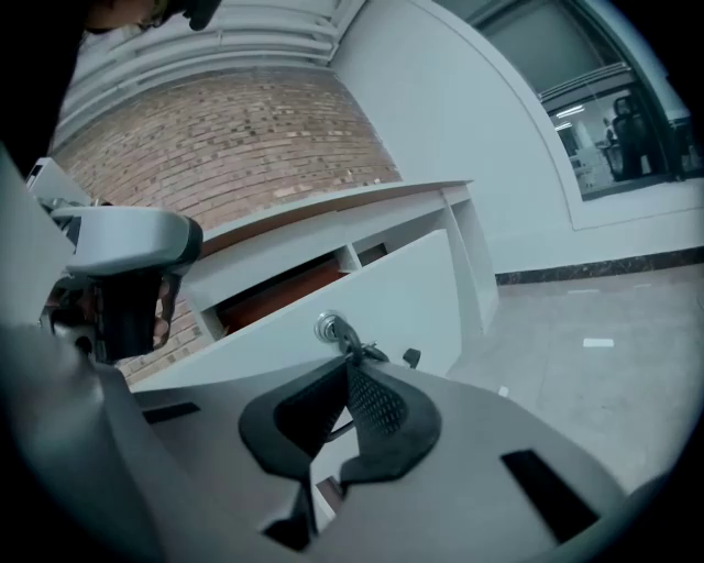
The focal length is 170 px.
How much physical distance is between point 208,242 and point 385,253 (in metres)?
1.03

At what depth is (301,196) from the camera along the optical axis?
34.08 inches

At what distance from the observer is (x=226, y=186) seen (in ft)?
2.21

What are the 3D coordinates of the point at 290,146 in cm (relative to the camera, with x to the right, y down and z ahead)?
(-36.5, -81.4, 84.4)

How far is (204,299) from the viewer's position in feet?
0.72

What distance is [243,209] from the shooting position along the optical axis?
0.72 m

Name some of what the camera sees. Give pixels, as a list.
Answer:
- lock (327, 327)

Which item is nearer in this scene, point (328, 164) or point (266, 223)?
point (266, 223)

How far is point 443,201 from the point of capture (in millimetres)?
594

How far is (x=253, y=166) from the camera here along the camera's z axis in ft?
2.43

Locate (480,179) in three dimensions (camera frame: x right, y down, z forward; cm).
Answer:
(84.3, -63.4, 81.9)

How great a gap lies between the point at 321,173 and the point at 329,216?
800 millimetres

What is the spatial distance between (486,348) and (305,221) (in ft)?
2.98

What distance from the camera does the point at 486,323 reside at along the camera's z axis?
2.314 feet

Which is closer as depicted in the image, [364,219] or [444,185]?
[364,219]

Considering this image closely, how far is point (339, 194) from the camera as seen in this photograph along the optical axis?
0.28m

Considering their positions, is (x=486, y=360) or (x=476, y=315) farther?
(x=476, y=315)

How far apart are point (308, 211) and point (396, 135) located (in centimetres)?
141.4
